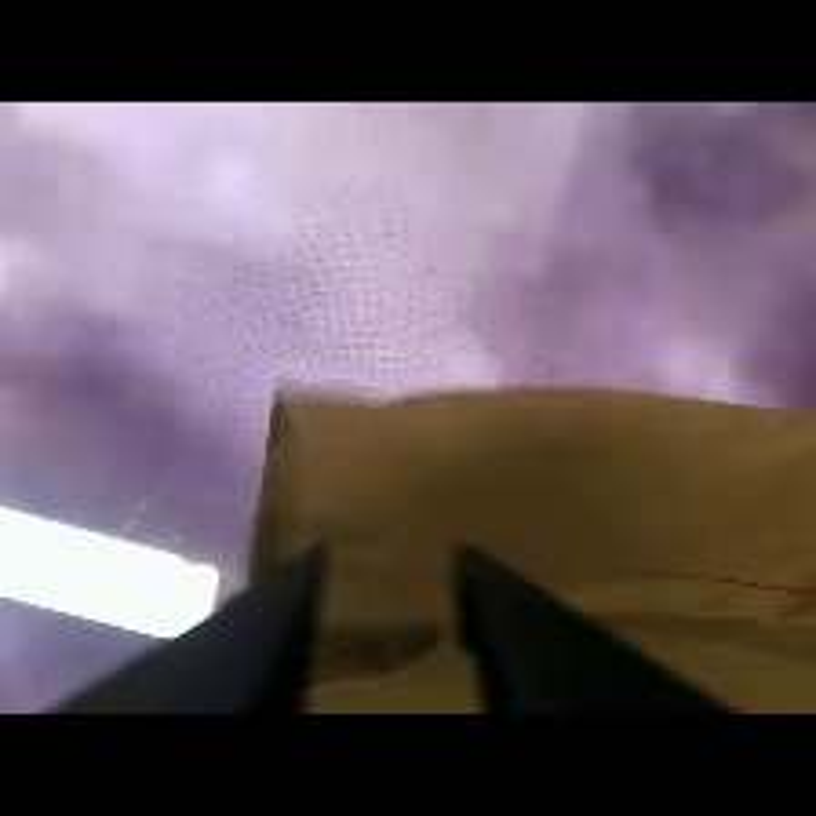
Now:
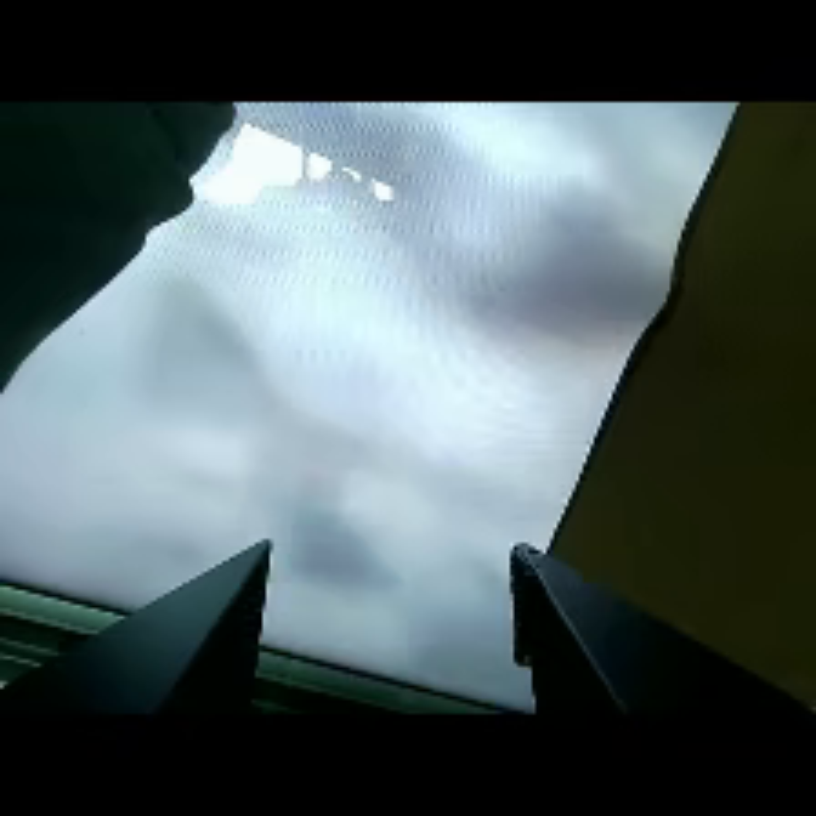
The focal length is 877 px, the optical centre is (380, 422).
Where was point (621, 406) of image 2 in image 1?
out of view
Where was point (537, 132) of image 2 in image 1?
out of view
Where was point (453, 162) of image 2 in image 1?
out of view
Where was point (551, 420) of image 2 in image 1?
out of view
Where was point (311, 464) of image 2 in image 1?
out of view
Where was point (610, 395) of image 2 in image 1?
out of view
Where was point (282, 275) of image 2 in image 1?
out of view
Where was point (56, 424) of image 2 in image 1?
out of view
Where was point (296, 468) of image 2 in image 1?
out of view
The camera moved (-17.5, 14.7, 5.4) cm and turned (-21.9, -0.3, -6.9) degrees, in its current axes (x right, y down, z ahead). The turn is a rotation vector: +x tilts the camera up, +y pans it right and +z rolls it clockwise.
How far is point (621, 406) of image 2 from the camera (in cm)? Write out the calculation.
Same point in image 1: out of view, so can't triangulate
Depth: about 31.1 cm
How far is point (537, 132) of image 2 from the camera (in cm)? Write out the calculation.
Same point in image 1: out of view, so can't triangulate
Depth: about 27.2 cm
